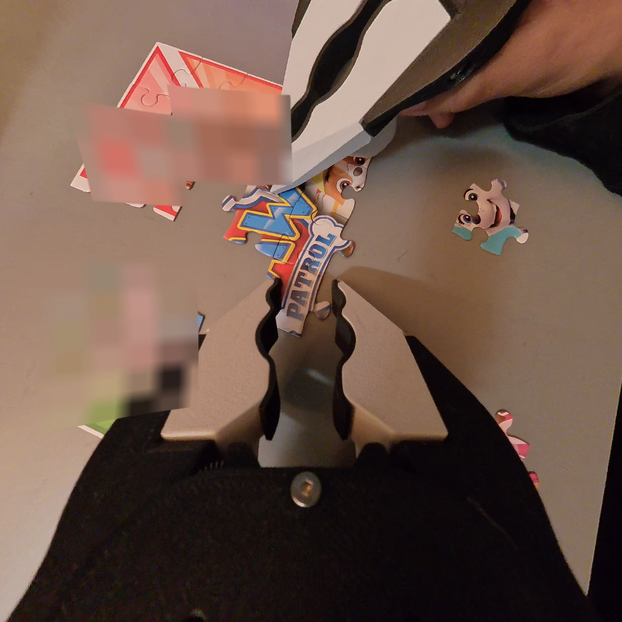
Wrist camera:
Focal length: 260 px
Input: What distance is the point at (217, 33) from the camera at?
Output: 18.3 cm.
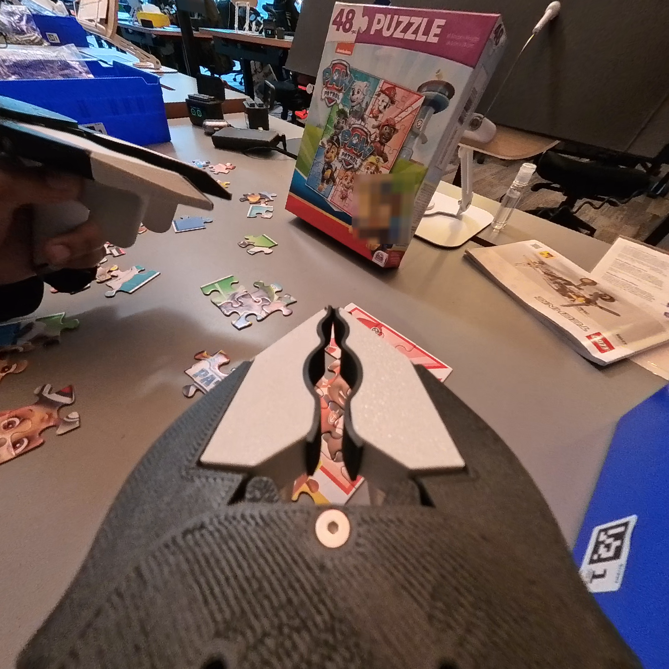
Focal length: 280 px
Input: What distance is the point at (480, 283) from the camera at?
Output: 33.8 cm.
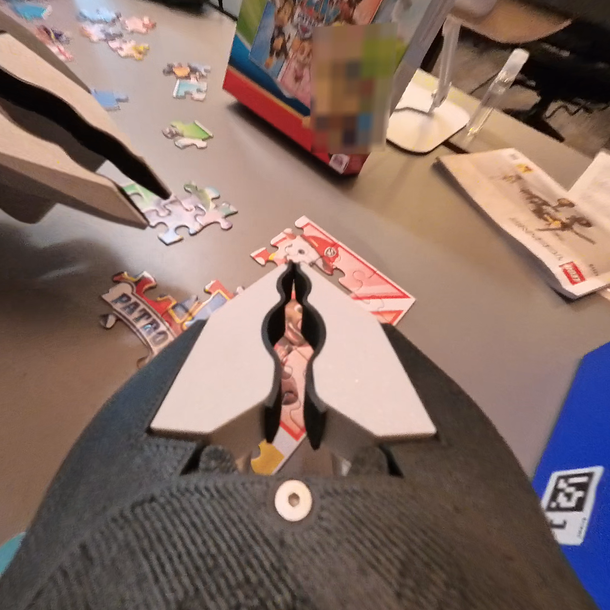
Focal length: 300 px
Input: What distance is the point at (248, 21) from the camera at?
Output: 28.1 cm.
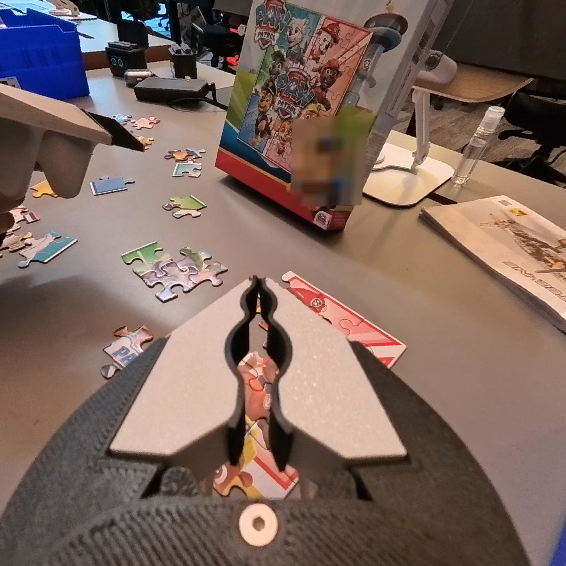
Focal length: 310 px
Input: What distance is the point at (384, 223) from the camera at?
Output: 37.0 cm.
